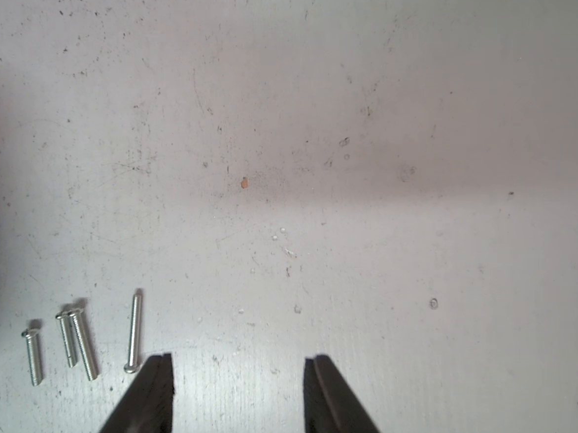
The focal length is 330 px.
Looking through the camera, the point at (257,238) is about 20 cm away.
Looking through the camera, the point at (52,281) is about 20 cm away.
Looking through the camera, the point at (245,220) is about 20 cm away.
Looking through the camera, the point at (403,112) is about 20 cm away.
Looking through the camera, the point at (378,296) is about 21 cm away.
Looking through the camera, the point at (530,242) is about 21 cm away.
